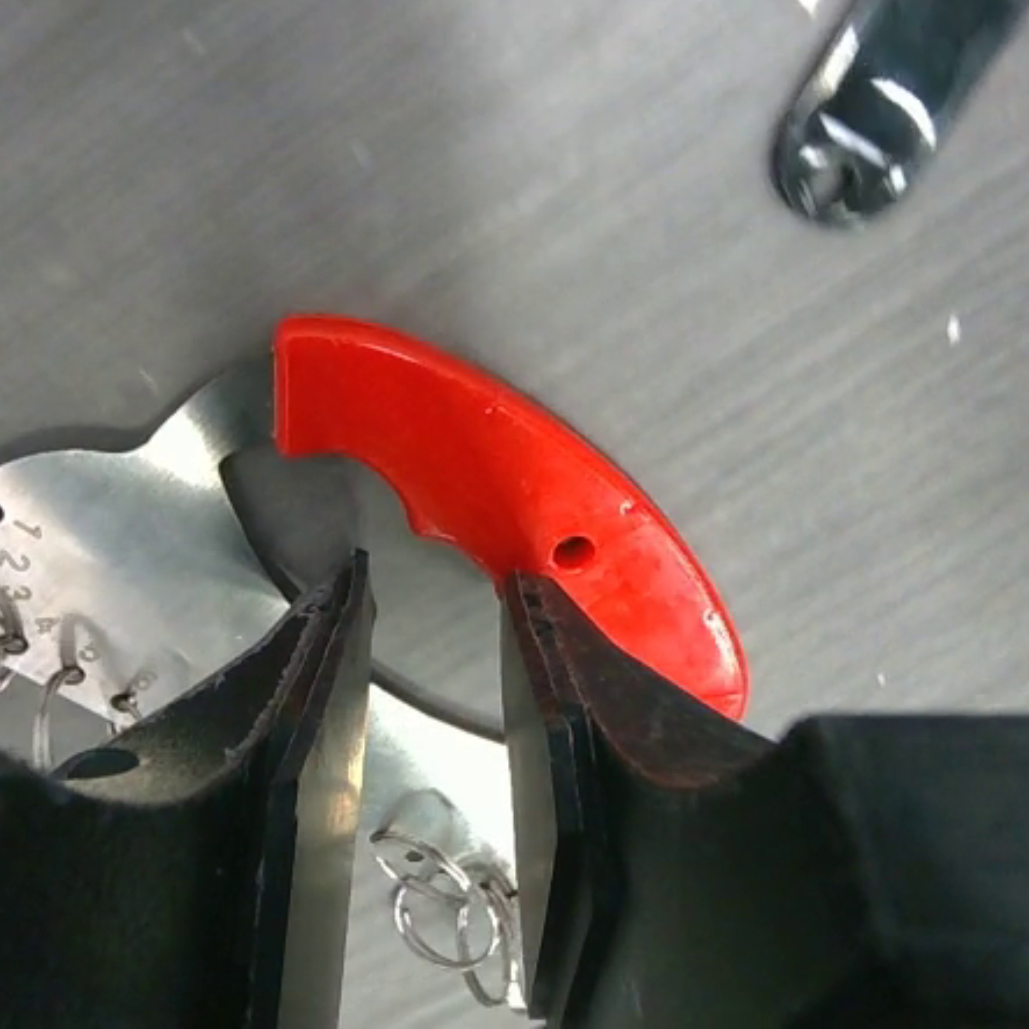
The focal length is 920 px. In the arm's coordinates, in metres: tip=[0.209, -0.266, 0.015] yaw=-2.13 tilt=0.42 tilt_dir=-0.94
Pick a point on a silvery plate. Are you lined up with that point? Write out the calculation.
Silvery plate: pixel (119, 567)
Going straight down, the gripper lands at: (432, 574)
Offset right in the picture ~ -0.049 m
Offset up in the picture ~ 0.007 m
Picture right, in the arm's axes = (cos(yaw), sin(yaw)) = (cos(-2.13), sin(-2.13)) = (-0.531, -0.848)
Picture up, in the arm's axes = (-sin(yaw), cos(yaw)) = (0.848, -0.531)
Move = offset right * picture right + offset up * picture up = -0.049 * (-0.531, -0.848) + 0.007 * (0.848, -0.531) = (0.032, 0.038) m
Target = tip + move = (0.209, -0.266) + (0.032, 0.038) = (0.241, -0.228) m
Length of the move = sqrt(0.032**2 + 0.038**2) = 0.050 m
Lined up (within 0.02 m)? 0.050 >= 0.02, so no
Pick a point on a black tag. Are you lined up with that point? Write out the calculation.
Black tag: pixel (886, 66)
Going straight down, the gripper lands at: (432, 574)
Offset right in the picture ~ 0.061 m
Offset up in the picture ~ 0.078 m
Picture right, in the arm's axes = (cos(yaw), sin(yaw)) = (cos(-2.13), sin(-2.13)) = (-0.531, -0.848)
Picture up, in the arm's axes = (-sin(yaw), cos(yaw)) = (0.848, -0.531)
Move = offset right * picture right + offset up * picture up = 0.061 * (-0.531, -0.848) + 0.078 * (0.848, -0.531) = (0.034, -0.093) m
Target = tip + move = (0.209, -0.266) + (0.034, -0.093) = (0.243, -0.359) m
Length of the move = sqrt(0.034**2 + (-0.093)**2) = 0.099 m
Lined up (within 0.02 m)? 0.099 >= 0.02, so no
